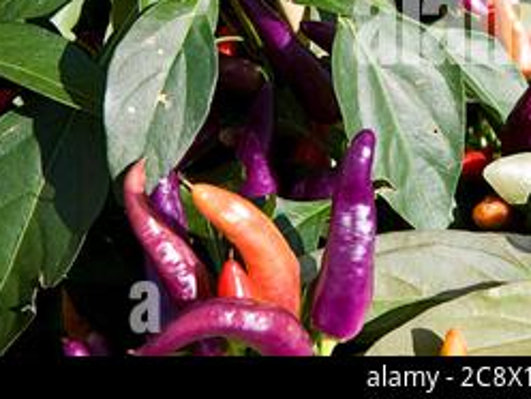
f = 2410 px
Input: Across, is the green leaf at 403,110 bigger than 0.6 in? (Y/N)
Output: Y
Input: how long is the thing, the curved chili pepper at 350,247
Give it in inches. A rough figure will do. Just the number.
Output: 2
